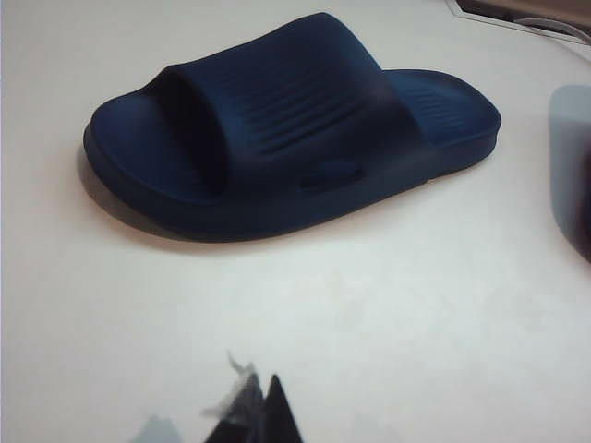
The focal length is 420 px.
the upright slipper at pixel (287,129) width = 10.7 centimetres
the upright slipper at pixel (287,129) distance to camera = 20.2 centimetres
